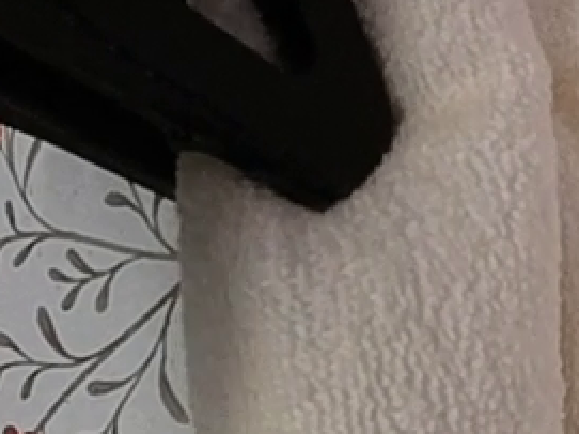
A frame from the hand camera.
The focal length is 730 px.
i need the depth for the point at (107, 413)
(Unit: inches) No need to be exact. 5 in.
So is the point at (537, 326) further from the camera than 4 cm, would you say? Yes.
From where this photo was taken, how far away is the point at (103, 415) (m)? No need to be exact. Its depth is about 0.14 m.
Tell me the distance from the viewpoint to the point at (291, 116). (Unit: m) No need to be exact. 0.08 m from the camera.
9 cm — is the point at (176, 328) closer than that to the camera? No.
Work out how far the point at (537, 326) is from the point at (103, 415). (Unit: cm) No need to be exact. I get 9 cm.
